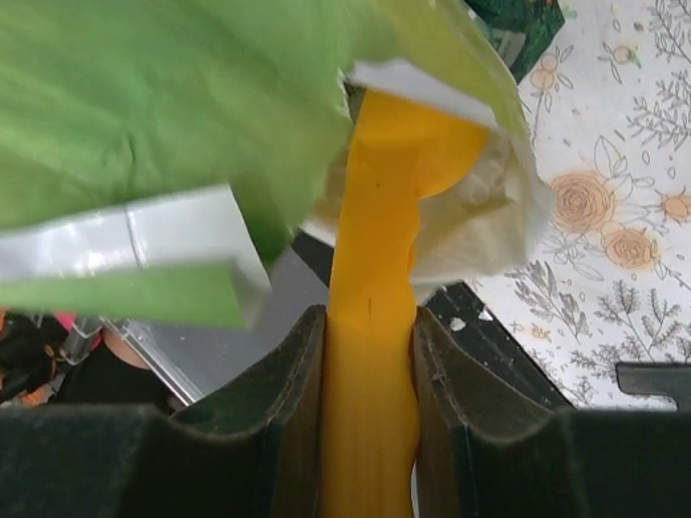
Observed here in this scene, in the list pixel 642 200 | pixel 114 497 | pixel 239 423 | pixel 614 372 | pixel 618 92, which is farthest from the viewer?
pixel 614 372

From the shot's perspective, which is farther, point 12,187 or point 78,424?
point 12,187

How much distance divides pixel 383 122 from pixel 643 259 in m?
0.223

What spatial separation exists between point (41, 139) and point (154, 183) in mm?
24

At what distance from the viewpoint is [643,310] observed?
32.0cm

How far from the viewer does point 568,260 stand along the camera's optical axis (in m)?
0.331

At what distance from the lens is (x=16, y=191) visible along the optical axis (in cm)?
10.6

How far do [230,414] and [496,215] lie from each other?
12.5 cm

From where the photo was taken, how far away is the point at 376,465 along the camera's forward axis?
10.3 cm

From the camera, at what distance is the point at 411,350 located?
121 millimetres

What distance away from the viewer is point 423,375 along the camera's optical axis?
0.098m

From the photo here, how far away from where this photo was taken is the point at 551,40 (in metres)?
0.263

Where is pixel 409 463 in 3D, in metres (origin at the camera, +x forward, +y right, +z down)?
(0.104, 0.013, 0.041)

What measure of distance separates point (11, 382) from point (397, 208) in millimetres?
968

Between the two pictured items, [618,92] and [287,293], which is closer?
[618,92]

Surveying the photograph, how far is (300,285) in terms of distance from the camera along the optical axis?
1.639 feet

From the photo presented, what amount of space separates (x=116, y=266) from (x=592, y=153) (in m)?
0.268

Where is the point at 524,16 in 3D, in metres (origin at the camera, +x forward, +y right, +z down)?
(0.234, 0.083, -0.113)

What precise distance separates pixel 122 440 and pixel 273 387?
0.054 meters

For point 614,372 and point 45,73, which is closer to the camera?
point 45,73

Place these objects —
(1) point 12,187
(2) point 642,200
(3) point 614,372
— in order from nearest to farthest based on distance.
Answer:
(1) point 12,187 → (2) point 642,200 → (3) point 614,372

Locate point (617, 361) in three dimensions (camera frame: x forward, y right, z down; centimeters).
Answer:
(35.0, 18.9, 7.1)

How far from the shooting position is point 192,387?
0.772 metres
